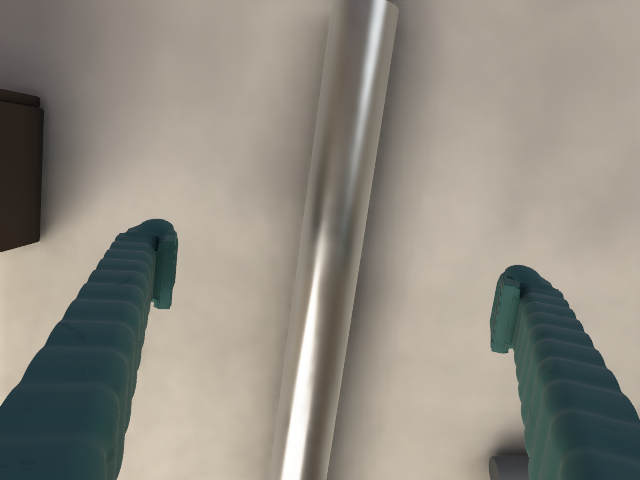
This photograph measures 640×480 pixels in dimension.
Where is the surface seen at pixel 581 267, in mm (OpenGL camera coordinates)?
(195, -20, -365)

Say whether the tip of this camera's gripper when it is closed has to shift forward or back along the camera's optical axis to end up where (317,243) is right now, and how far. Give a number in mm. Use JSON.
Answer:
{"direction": "forward", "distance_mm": 24}

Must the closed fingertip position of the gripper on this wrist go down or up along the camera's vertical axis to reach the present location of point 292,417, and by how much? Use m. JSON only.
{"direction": "down", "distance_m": 0.102}

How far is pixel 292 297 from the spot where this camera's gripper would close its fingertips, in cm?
8.2

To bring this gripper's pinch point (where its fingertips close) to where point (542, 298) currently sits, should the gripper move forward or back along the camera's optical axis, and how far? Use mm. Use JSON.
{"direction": "back", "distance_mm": 57}

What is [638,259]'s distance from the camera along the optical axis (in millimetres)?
362

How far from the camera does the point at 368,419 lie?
39.0 centimetres

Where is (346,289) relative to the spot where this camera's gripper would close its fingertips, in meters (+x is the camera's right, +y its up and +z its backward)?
(0.009, -0.010, -0.032)

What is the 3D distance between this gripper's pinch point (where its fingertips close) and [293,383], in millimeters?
92

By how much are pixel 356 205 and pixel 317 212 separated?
1.03 inches

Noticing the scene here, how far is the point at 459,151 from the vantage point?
1.162 ft

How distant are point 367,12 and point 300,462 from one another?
30.5 centimetres

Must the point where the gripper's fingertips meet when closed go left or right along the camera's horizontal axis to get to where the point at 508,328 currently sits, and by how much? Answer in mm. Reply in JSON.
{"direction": "right", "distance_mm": 91}

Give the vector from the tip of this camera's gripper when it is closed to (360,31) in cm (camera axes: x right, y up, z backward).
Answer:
(1.6, 15.2, 0.0)

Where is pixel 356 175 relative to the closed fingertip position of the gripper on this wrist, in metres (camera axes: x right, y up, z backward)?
(0.015, 0.066, -0.016)

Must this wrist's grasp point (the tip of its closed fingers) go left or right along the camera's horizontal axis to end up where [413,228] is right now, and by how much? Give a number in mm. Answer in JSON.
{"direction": "right", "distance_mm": 61}

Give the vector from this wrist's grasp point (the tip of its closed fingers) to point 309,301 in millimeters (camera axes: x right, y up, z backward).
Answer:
(-16, -18, -31)

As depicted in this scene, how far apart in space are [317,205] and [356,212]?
2.6 cm

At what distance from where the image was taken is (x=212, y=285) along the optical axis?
1.235 ft

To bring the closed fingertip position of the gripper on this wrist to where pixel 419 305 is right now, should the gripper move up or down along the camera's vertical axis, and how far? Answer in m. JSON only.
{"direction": "down", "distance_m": 0.026}
